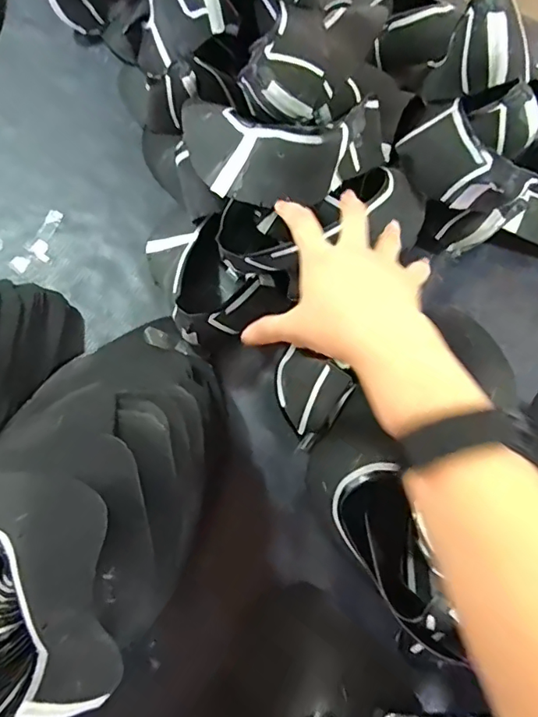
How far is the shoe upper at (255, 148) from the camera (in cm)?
43.9
